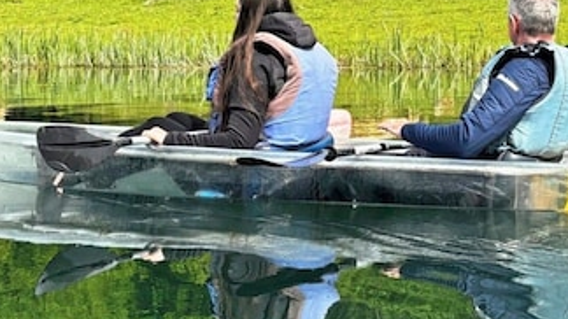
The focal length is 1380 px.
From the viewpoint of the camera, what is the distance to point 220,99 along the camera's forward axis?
32.4 feet

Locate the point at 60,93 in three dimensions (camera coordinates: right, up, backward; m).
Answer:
(-3.54, 1.06, -22.28)

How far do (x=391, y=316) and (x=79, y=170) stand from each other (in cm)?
465

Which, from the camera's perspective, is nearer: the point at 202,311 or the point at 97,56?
the point at 202,311

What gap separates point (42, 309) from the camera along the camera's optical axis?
690 centimetres

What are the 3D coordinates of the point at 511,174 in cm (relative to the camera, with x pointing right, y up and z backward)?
(146, -10, -878)

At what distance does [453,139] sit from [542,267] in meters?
1.90

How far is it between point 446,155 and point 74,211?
276cm

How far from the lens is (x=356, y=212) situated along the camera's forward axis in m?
9.38

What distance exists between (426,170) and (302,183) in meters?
0.94

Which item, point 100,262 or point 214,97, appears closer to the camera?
point 100,262

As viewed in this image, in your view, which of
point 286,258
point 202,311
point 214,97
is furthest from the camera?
point 214,97

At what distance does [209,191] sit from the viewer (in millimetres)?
9810

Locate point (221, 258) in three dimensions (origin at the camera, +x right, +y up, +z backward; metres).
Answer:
(-0.36, -0.58, -8.16)

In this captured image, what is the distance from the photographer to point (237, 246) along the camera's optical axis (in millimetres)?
8563

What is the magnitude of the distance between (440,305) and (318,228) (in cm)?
239

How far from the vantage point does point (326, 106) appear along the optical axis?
9.94m

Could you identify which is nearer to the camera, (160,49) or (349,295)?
(349,295)

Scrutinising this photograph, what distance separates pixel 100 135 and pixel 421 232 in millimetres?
3341

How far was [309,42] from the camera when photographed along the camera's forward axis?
9635 mm

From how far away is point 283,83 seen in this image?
9784mm

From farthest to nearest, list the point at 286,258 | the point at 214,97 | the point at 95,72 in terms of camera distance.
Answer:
the point at 95,72 > the point at 214,97 > the point at 286,258

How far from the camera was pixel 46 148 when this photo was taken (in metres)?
10.7
